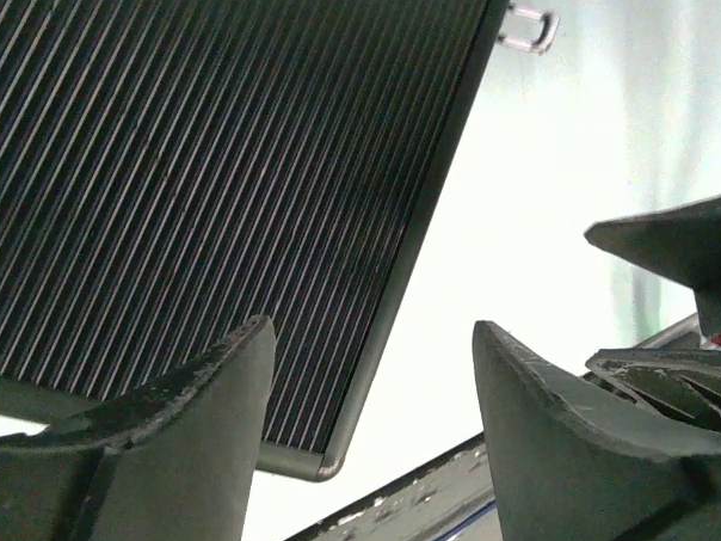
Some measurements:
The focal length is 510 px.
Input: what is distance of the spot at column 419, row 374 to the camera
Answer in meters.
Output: 0.363 m.
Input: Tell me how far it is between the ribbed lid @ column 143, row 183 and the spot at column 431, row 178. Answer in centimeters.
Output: 13.2 cm.
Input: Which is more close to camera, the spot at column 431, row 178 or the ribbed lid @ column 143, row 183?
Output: The ribbed lid @ column 143, row 183.
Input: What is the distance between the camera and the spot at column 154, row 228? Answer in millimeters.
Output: 195 mm.
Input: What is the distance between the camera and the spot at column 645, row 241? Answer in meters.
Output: 0.281 m.
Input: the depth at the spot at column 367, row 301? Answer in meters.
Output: 0.243 m.
